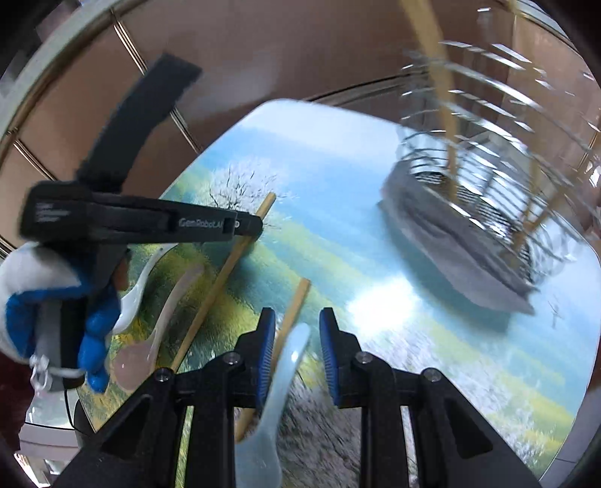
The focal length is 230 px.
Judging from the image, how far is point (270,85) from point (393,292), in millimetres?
372 millimetres or so.
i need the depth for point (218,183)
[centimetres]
Roughly 25.9 centimetres.
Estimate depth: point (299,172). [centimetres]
It's roughly 23.6 centimetres from the lens.
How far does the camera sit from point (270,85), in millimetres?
Point (270,85) sits about 318 millimetres away.
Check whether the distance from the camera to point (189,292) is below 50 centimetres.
Yes
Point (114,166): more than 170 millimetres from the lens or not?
No
